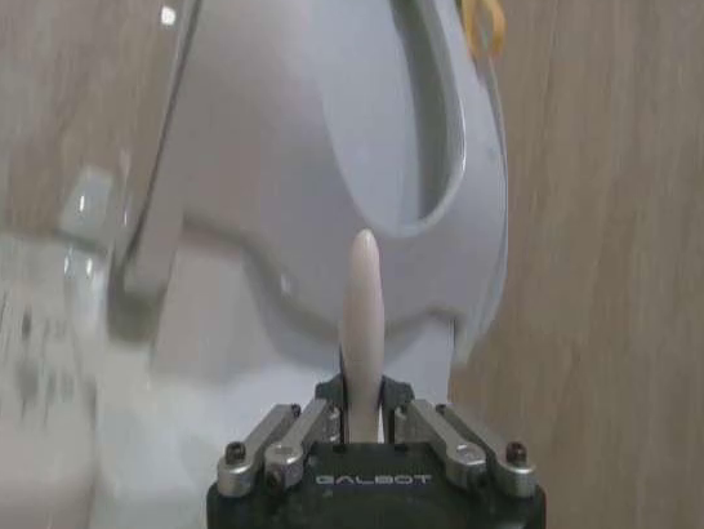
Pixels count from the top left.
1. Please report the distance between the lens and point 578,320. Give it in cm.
Approximately 69.7 centimeters
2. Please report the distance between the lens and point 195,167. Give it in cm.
Approximately 27.4 centimeters
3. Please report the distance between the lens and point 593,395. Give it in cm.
Approximately 66.1 centimeters
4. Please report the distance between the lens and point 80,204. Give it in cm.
Approximately 39.0 centimeters
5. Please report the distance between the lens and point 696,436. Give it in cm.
Approximately 56.2 centimeters
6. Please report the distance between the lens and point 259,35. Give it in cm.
Approximately 28.7 centimeters
